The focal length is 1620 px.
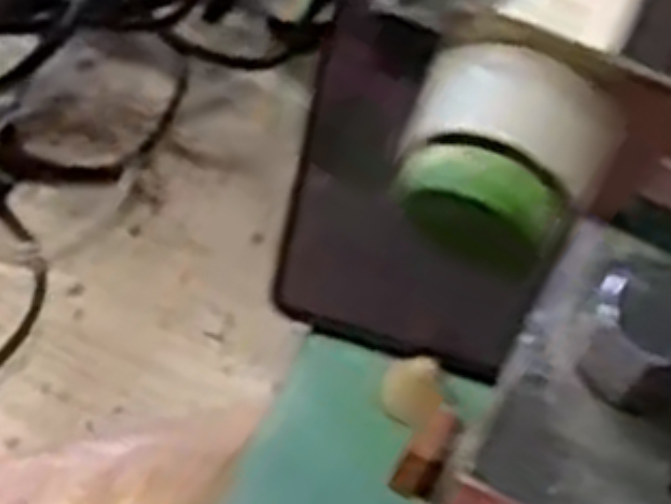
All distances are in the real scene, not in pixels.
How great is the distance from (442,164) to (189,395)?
0.894 ft

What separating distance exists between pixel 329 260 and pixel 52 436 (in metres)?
0.099

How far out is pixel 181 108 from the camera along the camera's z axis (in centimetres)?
49.1

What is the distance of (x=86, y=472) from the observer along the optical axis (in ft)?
1.400

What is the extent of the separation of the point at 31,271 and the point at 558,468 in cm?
24.5

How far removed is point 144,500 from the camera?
426 mm

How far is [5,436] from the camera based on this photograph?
44.2 centimetres

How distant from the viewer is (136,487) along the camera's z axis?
42.7cm

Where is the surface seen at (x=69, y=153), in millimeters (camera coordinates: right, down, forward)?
(-79, -29, 480)

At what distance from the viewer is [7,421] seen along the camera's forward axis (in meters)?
0.446

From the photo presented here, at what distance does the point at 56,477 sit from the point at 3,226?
0.085 m

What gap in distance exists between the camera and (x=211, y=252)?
0.475 metres

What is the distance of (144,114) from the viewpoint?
19.06 inches

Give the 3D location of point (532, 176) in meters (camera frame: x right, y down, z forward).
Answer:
(0.023, -0.009, 0.192)

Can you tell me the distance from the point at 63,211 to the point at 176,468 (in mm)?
91

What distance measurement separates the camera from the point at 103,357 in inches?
18.06

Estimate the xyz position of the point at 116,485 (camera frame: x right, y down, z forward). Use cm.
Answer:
(-5.8, 6.2, 42.7)

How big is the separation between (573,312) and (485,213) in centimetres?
7.8
